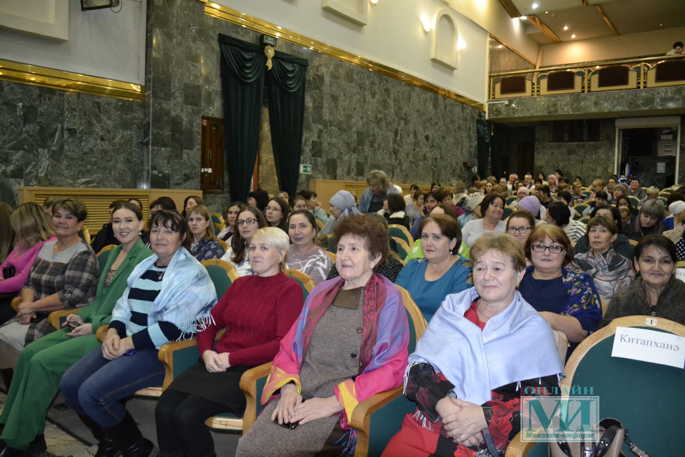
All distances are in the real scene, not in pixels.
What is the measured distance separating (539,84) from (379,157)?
6.97 meters

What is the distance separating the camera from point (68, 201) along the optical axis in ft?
11.3

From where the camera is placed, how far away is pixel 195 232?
13.6 feet

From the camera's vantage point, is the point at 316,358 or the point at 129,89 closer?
the point at 316,358

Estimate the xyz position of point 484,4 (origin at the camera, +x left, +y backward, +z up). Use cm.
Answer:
(-440, -1609, 693)

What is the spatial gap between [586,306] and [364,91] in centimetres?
973

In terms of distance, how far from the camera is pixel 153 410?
11.0 ft

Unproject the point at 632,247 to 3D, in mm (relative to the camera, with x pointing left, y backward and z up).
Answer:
(-2031, -3643, -136)

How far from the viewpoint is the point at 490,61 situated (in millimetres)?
16875

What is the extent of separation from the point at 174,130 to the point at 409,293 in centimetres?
638

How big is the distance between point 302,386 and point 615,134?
57.3 ft

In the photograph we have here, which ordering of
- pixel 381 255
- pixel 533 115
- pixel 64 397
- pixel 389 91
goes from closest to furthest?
pixel 381 255
pixel 64 397
pixel 389 91
pixel 533 115

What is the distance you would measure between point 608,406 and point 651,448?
0.18m

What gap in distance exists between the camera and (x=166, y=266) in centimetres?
288

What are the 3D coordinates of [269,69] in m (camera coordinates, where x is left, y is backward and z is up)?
(1.28, -9.12, 2.80)

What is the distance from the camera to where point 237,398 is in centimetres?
237

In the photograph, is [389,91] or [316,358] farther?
[389,91]

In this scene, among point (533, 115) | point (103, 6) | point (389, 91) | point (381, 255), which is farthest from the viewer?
point (533, 115)

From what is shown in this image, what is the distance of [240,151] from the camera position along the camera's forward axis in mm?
8828

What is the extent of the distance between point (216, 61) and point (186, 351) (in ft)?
22.0

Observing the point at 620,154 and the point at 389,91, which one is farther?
the point at 620,154

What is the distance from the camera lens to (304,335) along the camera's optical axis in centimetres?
220

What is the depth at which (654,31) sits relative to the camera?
1925cm
